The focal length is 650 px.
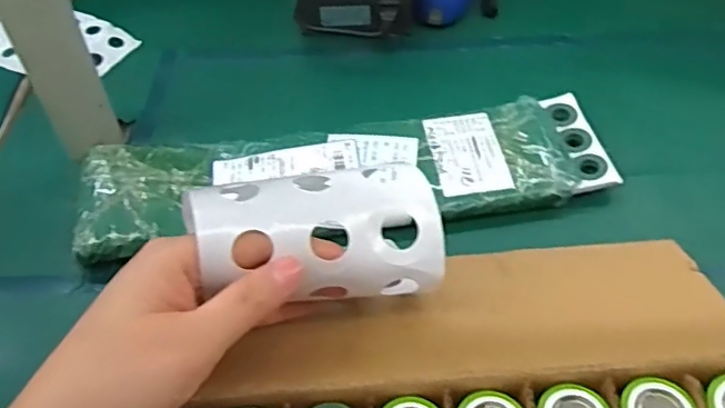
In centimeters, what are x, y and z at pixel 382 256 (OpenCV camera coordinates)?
(0.9, 2.4, 29.8)

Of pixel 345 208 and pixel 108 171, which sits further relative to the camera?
pixel 108 171

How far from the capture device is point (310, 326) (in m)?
0.327

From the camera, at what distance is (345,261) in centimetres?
29.2

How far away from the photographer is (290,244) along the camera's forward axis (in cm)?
28.4

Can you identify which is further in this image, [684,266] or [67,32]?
[67,32]

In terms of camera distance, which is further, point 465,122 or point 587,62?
point 587,62

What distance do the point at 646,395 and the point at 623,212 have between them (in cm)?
33.3

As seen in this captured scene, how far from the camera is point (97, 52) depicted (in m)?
0.717

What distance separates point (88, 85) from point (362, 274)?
0.388 meters

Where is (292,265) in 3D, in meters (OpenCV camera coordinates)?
(-0.030, 0.026, 0.281)

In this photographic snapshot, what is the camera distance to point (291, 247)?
284mm

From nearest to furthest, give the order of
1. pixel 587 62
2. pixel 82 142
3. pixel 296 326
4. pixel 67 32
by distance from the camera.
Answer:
pixel 296 326, pixel 67 32, pixel 82 142, pixel 587 62

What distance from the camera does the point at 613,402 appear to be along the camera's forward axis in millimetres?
294

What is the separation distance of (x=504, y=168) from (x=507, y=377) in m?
0.291

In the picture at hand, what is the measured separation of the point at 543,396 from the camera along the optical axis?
0.979 feet

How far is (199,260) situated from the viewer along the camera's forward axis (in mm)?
272

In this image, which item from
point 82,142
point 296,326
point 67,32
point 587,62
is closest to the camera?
point 296,326

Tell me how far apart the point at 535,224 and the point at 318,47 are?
32.7cm

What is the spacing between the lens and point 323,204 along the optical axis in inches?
11.81

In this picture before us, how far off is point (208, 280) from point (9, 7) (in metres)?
0.333

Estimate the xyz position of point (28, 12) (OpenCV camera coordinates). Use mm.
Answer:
(-254, -145, 488)
